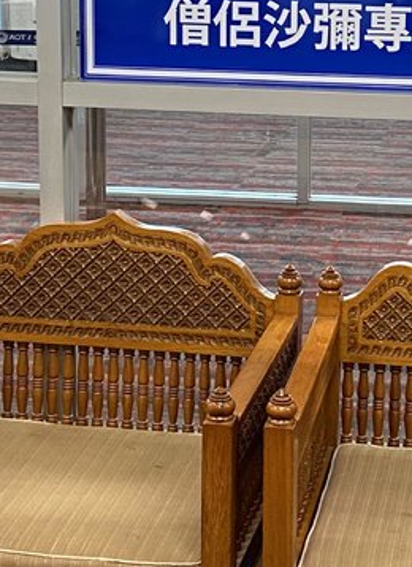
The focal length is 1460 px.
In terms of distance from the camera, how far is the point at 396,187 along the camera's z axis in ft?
10.8

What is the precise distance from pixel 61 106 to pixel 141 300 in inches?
18.9

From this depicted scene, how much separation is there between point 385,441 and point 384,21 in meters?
0.88

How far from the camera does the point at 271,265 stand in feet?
11.3

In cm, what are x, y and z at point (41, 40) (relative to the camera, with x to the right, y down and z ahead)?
(-36, -53, 320)

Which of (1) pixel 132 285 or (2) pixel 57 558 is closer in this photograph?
(2) pixel 57 558

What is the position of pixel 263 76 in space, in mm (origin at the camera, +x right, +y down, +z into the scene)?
(124, -444, 3112)

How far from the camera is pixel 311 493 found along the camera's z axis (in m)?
2.71

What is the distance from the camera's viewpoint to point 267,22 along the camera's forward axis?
10.1 feet

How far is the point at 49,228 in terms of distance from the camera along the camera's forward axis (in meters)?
3.13

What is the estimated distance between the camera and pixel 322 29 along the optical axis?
3064mm

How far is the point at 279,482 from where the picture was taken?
243 centimetres

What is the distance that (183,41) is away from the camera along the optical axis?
3141 millimetres

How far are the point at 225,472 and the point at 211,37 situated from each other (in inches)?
42.3

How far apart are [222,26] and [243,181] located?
407mm

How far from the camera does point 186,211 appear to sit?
3.43 metres

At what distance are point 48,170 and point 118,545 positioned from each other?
1002mm

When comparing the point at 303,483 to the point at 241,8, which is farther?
the point at 241,8

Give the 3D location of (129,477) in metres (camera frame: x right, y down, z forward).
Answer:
(-0.15, 0.37, 2.84)

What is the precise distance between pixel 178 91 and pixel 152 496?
2.96ft

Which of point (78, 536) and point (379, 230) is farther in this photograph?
point (379, 230)
